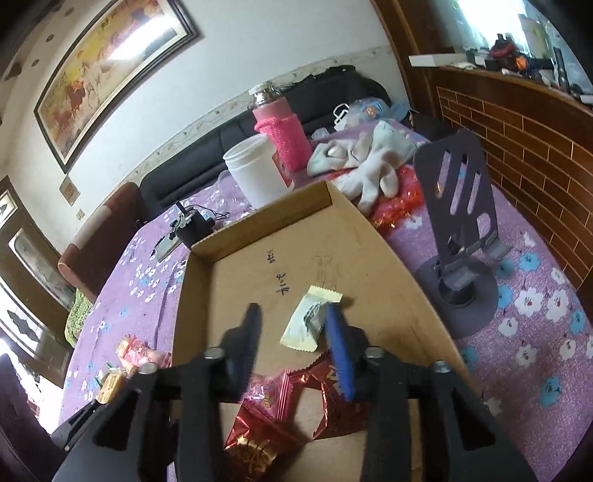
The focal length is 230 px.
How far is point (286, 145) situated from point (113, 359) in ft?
1.638

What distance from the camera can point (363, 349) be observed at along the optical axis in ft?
0.262

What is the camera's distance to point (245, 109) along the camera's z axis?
133.3cm

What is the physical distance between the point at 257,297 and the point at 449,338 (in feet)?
0.597

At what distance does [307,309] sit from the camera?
17.5 centimetres

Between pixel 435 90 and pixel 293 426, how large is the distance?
4.384 ft

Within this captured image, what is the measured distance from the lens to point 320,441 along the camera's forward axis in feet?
0.375

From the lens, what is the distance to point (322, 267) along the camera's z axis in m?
0.224

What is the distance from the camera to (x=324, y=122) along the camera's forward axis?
3.919 feet

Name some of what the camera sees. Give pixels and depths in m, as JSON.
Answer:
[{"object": "white candy", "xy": [309, 322], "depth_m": 0.168}, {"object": "phone stand", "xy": [460, 237], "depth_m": 0.109}]

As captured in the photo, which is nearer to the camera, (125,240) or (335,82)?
(335,82)

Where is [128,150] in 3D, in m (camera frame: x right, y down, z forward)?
(-1.394, -0.825, 1.399)

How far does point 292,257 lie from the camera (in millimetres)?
251

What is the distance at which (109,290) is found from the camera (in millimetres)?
459

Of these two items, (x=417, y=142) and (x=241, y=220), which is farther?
(x=417, y=142)

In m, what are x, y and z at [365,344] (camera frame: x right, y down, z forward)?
(0.029, 0.038, 0.083)

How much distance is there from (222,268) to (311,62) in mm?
1524

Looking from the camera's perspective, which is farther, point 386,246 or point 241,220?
point 241,220
